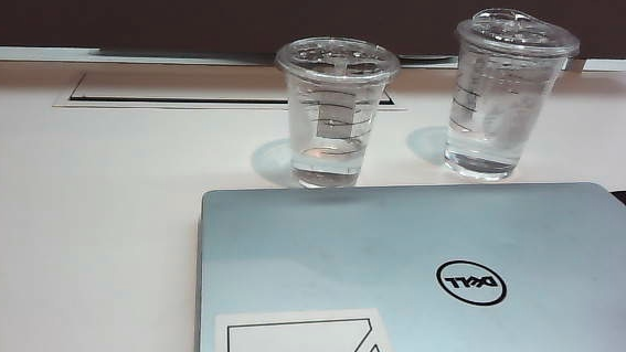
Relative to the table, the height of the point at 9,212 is 0 millimetres.
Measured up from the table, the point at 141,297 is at 0 millimetres.
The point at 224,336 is 20 millimetres above the table.
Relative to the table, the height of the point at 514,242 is 21 millimetres.
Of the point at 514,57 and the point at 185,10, the point at 185,10 is lower.
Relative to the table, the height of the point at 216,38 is 40 millimetres.
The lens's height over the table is 221 millimetres.
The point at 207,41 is 36 millimetres above the table.
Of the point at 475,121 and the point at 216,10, the point at 475,121 is lower.
